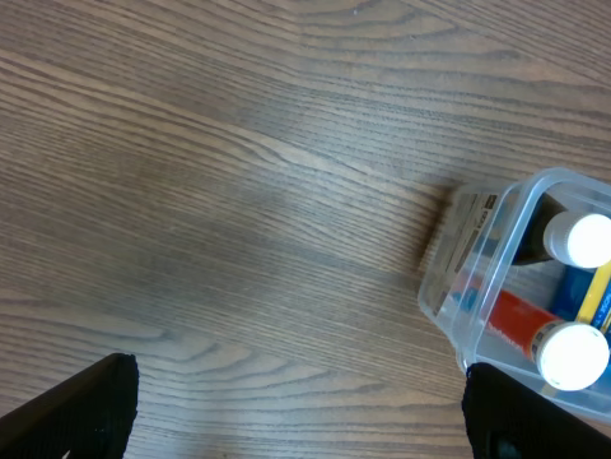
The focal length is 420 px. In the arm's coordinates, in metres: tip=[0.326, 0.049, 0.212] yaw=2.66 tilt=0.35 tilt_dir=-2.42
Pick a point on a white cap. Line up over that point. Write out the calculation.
White cap: at (582, 235)
Spot straight below the gripper: (259, 237)
Gap right in the image ≈ 0.164 m
Gap up in the image ≈ 0.017 m
Image right, in the arm's axes = (cos(yaw), sin(yaw)) = (cos(2.66), sin(2.66)) = (-0.886, 0.463)
Image up, in the arm's axes = (-sin(yaw), cos(yaw)) = (-0.463, -0.886)
Move = gap right * image right + gap up * image up = 0.164 * (-0.886, 0.463) + 0.017 * (-0.463, -0.886) = (-0.153, 0.061) m
New position = tip + move = (0.326, 0.049) + (-0.153, 0.061) = (0.173, 0.110) m
Distance to move = sqrt((-0.153)^2 + 0.061^2) = 0.165 m
Already lined up (within 0.02 m)? 0.165 >= 0.02, so no
